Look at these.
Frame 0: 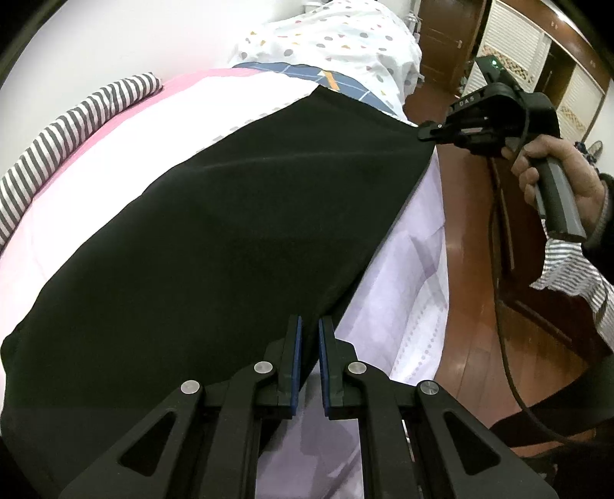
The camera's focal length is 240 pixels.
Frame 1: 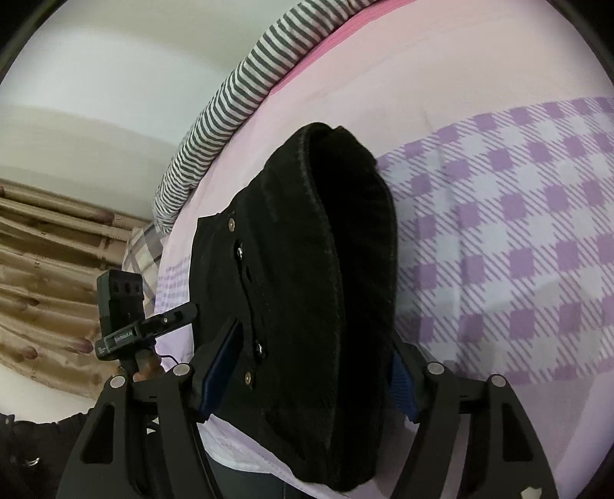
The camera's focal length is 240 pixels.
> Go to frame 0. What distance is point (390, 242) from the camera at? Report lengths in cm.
15.6
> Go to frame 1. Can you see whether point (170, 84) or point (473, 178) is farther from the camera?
point (170, 84)
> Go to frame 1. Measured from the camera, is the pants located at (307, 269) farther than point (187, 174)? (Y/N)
N
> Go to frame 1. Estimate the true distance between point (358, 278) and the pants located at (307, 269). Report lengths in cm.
2.2
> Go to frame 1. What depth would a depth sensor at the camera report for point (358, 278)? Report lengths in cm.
9.6
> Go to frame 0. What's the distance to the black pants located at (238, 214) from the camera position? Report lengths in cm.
14.8
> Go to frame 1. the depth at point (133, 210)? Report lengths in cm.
98.0
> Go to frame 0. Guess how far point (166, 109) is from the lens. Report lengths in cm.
27.1
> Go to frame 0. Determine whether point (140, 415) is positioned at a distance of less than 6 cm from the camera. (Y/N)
N
